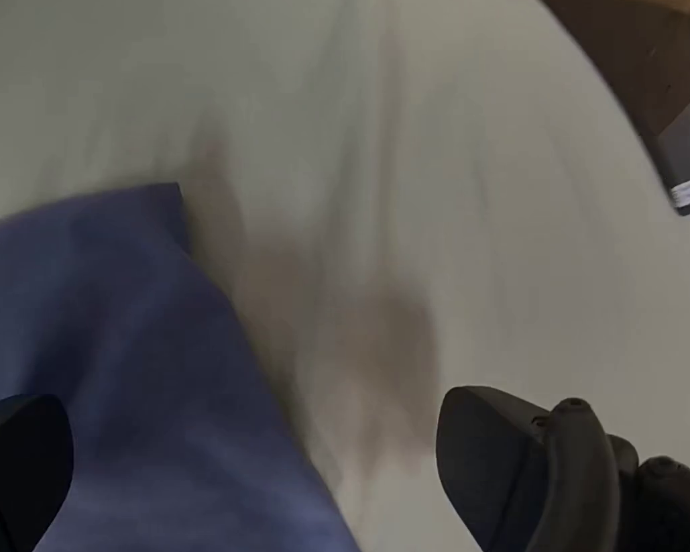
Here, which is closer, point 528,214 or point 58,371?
point 58,371

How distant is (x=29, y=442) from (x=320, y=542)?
0.087 metres

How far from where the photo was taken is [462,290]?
0.131 m

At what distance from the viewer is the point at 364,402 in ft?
0.389

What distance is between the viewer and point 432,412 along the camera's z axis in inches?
4.75

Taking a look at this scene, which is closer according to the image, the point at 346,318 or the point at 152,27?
the point at 346,318

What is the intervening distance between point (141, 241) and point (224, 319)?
0.040 m

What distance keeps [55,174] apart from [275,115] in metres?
0.097

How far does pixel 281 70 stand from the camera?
5.67 inches

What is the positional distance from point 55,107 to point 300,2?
0.133 metres

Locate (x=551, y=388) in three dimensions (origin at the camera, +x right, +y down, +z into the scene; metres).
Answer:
(0.077, 0.042, 0.128)

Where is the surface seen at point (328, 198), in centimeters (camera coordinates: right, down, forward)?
(-0.6, -2.7, 13.2)

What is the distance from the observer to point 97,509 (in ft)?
0.318

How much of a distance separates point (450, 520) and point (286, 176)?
13.5 centimetres

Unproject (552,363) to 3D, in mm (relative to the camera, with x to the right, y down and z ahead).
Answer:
(78, 33, 130)

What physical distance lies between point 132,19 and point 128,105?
2.49 inches

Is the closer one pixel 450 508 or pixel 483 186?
pixel 450 508

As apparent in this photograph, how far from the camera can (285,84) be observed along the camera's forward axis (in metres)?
0.142

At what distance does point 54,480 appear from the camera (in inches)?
2.74

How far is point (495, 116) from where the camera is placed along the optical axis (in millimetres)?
151

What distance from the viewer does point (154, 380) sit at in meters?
0.108
